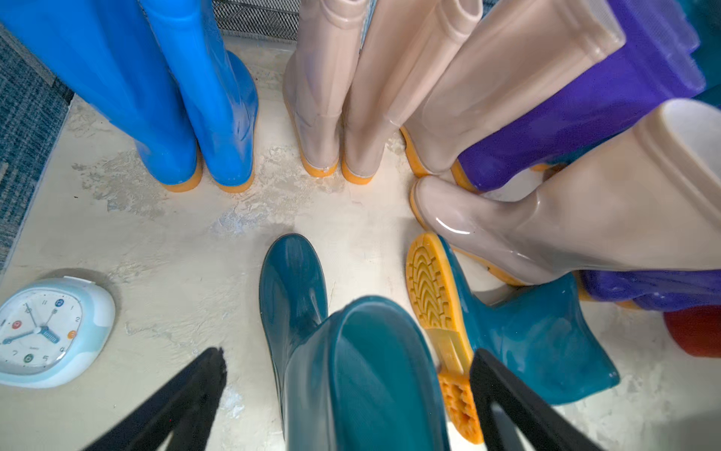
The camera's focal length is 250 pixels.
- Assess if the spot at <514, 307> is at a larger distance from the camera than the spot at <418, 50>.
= yes
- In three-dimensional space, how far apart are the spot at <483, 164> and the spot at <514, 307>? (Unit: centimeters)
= 21.4
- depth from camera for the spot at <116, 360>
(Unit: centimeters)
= 28.8
